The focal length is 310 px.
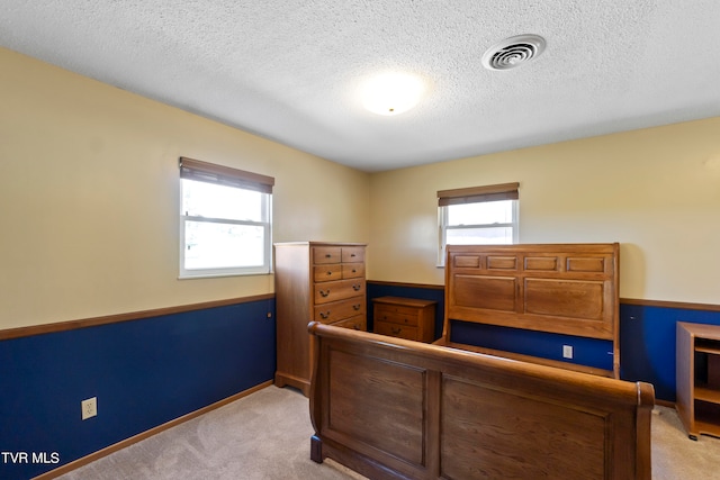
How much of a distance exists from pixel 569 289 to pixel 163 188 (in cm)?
355

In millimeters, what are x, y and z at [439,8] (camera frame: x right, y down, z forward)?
(364, -1063, 1435)

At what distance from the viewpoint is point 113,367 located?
84.0 inches

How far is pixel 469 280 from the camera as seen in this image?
3.33m

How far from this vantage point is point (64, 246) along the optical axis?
1955 mm

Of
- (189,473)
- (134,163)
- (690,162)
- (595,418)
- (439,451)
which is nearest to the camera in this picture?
(595,418)

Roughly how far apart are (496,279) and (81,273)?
3393 mm

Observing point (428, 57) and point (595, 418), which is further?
point (428, 57)

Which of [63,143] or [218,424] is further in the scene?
[218,424]

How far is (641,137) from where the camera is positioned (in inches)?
113

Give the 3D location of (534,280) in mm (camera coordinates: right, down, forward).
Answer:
(1669, 386, 2984)

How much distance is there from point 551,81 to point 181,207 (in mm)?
2862

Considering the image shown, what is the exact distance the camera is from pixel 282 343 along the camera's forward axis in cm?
314

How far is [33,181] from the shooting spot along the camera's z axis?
1848mm

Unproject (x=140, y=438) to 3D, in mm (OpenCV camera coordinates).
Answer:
(-1560, 1413, 2219)

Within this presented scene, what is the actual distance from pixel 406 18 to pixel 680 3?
120 centimetres

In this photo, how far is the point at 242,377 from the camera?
292 centimetres

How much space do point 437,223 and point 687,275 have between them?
2303 millimetres

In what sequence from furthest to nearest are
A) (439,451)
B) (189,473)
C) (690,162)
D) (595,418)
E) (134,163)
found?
(690,162)
(134,163)
(189,473)
(439,451)
(595,418)

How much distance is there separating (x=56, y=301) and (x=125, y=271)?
0.39 meters

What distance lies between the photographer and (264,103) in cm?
240

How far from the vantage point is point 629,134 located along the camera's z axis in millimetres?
2918

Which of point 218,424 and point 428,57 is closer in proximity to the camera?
point 428,57
